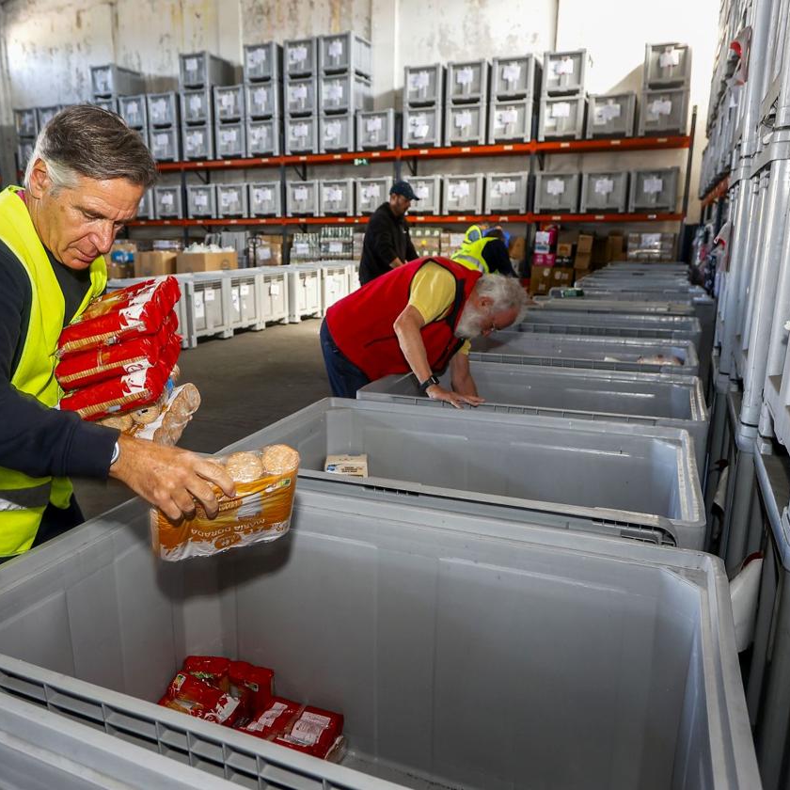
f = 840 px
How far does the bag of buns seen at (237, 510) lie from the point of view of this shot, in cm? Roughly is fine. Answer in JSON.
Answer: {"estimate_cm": 134}
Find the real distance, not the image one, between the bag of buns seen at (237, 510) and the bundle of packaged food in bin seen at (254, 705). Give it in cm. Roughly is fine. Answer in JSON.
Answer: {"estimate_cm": 59}
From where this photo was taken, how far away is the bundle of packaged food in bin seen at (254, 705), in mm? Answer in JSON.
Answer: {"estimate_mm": 1724}
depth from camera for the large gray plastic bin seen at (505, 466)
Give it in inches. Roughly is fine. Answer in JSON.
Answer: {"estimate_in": 86}
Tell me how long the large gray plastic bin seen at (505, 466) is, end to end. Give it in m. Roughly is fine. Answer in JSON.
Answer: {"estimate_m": 1.19}
